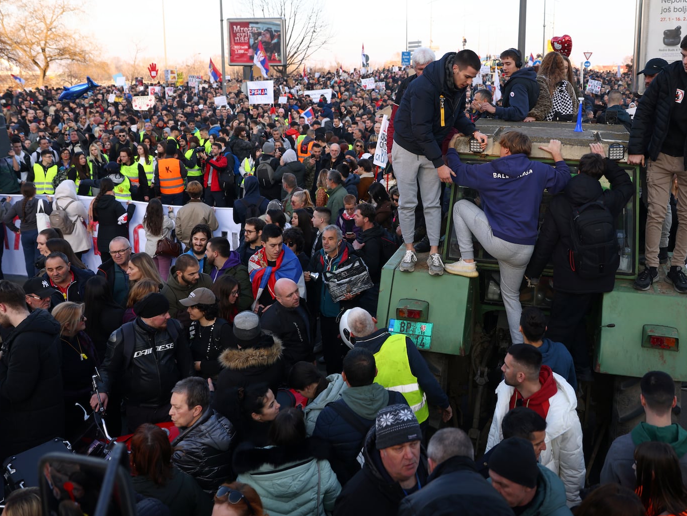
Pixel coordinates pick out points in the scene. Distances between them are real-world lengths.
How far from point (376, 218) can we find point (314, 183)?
17.2 ft

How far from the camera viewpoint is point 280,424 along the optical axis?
374 cm

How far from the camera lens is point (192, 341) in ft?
19.2

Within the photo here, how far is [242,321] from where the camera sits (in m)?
4.73

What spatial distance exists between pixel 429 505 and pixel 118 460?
4.41 feet

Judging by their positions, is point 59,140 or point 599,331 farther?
point 59,140

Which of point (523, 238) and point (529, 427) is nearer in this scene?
point (529, 427)

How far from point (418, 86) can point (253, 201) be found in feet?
18.6

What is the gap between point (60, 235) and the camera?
8.33 metres

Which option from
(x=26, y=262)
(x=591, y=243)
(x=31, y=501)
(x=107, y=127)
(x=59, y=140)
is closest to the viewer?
(x=31, y=501)

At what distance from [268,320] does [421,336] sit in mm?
1307

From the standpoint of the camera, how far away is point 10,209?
1068 cm

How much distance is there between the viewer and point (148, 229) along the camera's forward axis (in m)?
9.34

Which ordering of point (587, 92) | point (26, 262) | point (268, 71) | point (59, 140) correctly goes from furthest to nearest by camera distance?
point (268, 71)
point (587, 92)
point (59, 140)
point (26, 262)

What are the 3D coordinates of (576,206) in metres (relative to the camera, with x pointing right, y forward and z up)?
(1.67, 4.95, 0.37)

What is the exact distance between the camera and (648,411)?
378 cm

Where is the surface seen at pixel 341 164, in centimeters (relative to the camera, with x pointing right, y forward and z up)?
(-3, 1112, 150)

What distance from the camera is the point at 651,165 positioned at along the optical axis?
5.68 metres

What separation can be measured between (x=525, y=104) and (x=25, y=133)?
19309 mm

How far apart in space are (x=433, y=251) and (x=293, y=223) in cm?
301

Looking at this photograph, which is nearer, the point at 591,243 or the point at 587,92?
the point at 591,243

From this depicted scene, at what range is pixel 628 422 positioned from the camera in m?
4.89

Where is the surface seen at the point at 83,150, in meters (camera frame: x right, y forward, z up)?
(-6.20, 16.55, 2.56)
